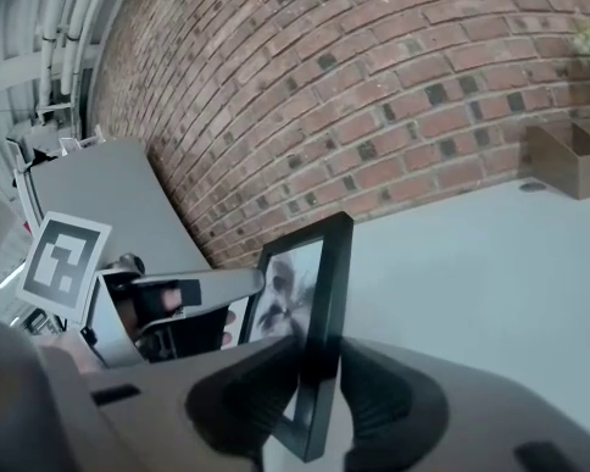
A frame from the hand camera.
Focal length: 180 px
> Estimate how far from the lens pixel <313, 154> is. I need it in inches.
17.8
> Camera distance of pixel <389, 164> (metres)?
0.376
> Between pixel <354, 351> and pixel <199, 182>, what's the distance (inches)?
31.1
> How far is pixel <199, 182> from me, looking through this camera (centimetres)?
70.0
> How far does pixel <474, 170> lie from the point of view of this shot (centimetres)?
28.1
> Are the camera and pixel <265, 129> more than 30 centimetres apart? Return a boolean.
True
